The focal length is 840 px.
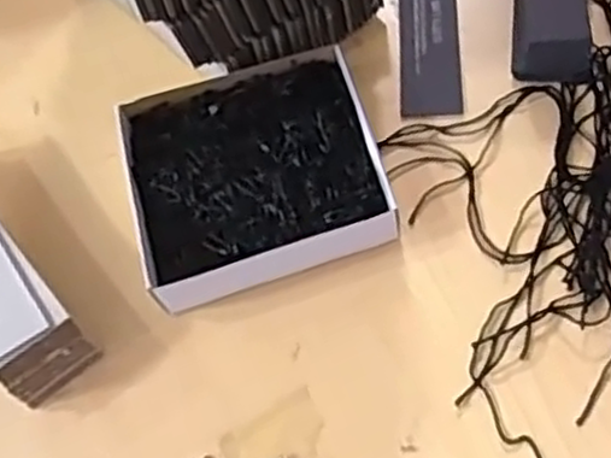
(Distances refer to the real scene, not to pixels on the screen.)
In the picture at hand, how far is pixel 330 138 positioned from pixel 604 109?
0.14 metres

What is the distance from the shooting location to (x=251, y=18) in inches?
15.36

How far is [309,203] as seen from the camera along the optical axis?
37.5cm

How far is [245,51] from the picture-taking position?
1.323ft

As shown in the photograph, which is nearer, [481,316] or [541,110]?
[481,316]

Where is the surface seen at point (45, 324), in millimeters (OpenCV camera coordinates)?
(-93, 34, 354)

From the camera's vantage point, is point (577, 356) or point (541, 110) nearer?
point (577, 356)

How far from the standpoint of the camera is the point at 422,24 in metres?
0.43

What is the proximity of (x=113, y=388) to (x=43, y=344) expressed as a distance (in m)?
0.04

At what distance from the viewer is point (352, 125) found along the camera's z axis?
38.4 cm

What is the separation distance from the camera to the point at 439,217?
384 millimetres

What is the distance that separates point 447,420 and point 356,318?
5.9 cm

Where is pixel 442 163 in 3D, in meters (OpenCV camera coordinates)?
(0.066, -0.031, 0.396)

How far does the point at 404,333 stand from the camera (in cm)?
36.3

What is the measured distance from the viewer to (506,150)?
1.289 ft

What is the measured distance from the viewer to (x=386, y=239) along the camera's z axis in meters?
0.38

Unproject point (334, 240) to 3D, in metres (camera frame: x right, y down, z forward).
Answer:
(0.015, 0.005, 0.386)

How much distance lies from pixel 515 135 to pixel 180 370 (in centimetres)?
18.1

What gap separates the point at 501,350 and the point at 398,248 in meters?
0.07

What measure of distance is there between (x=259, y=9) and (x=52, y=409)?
186mm
